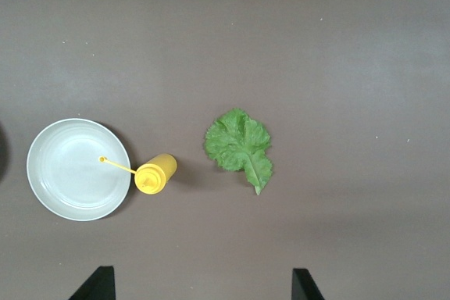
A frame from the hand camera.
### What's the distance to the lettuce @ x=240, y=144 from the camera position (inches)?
23 inches

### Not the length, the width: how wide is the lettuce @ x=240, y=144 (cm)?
14 centimetres

